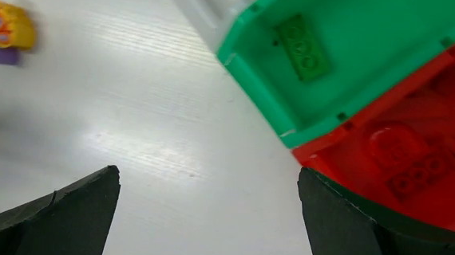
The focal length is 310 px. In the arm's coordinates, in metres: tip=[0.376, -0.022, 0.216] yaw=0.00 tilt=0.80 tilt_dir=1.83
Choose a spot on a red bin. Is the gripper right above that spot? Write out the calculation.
Red bin: pixel (437, 111)
Spot straight below the gripper: (263, 132)
Gap right in the picture ≈ 0.165 m
Gap up in the picture ≈ 0.024 m
Picture right, in the arm's axes = (cos(yaw), sin(yaw)) = (cos(0.00), sin(0.00)) = (1.000, 0.000)
Picture up, in the arm's axes = (-sin(yaw), cos(yaw)) = (0.000, 1.000)
Move = gap right × picture right + gap up × picture up = 0.165 × (1.000, 0.000) + 0.024 × (0.000, 1.000) = (0.165, 0.024) m
New position = tip + move = (0.376, -0.022) + (0.165, 0.024) = (0.541, 0.002) m
Length of the move = √(0.165² + 0.024²) = 0.167 m
Lined up (within 0.02 m)? 0.167 ≥ 0.02, so no
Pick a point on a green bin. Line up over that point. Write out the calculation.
Green bin: pixel (372, 9)
Spot straight below the gripper: (263, 132)
Gap right in the picture ≈ 0.105 m
Gap up in the picture ≈ 0.123 m
Picture right, in the arm's axes = (cos(yaw), sin(yaw)) = (cos(0.00), sin(0.00)) = (1.000, 0.000)
Picture up, in the arm's axes = (-sin(yaw), cos(yaw)) = (0.000, 1.000)
Move = gap right × picture right + gap up × picture up = 0.105 × (1.000, 0.000) + 0.123 × (0.000, 1.000) = (0.105, 0.123) m
New position = tip + move = (0.376, -0.022) + (0.105, 0.123) = (0.481, 0.101) m
Length of the move = √(0.105² + 0.123²) = 0.162 m
Already lined up (within 0.02 m)? 0.162 ≥ 0.02, so no
